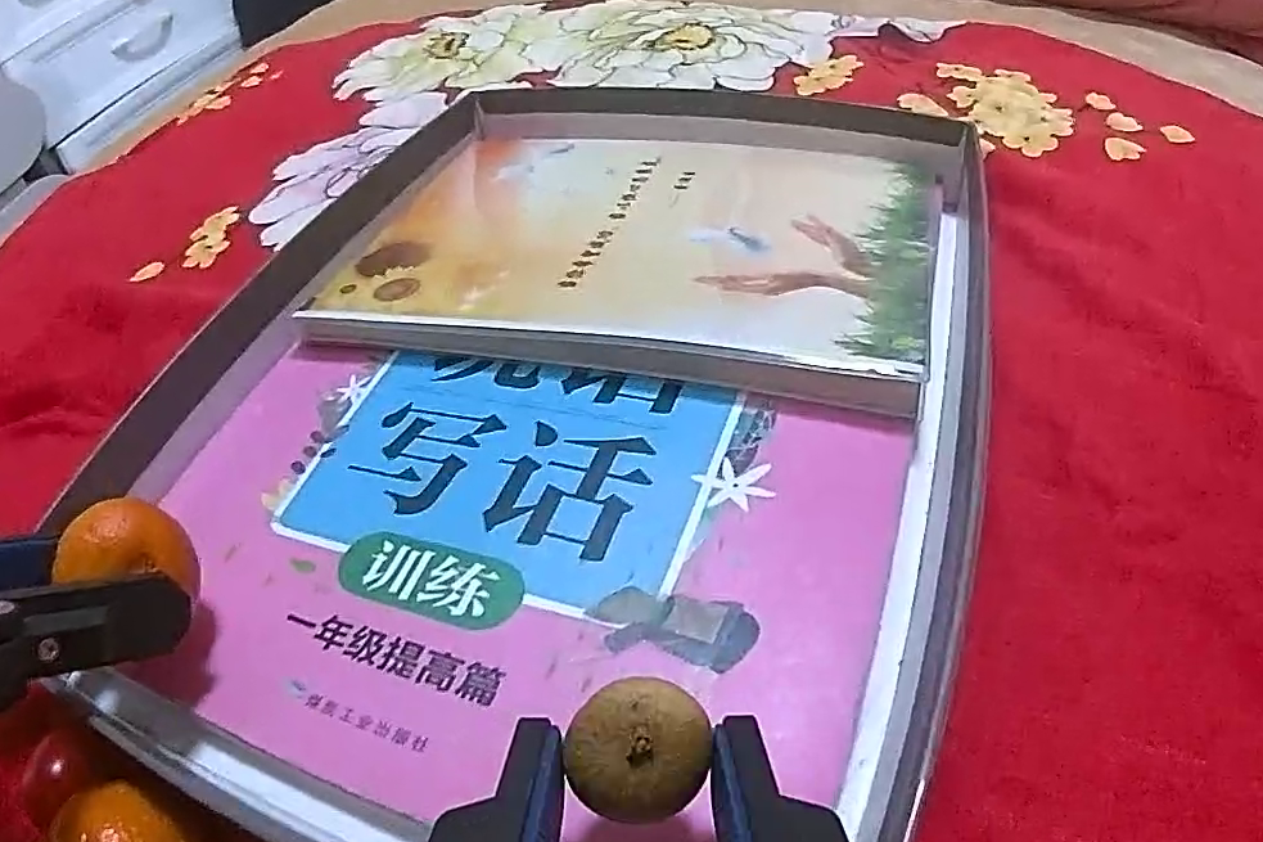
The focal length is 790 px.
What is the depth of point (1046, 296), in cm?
22.5
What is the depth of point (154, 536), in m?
0.162
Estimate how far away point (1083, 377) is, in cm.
19.9
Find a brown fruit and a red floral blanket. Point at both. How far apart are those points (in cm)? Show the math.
Brown fruit: pixel (639, 742), depth ≈ 11.0 cm
Red floral blanket: pixel (1261, 765), depth ≈ 12.9 cm
Offset across the image ≈ 13.8 cm
Depth offset = 12.9 - 11.0 = 1.9 cm
Distance = sqrt(offset across the image^2 + depth offset^2) = sqrt(13.8^2 + 1.9^2) = 13.9 cm
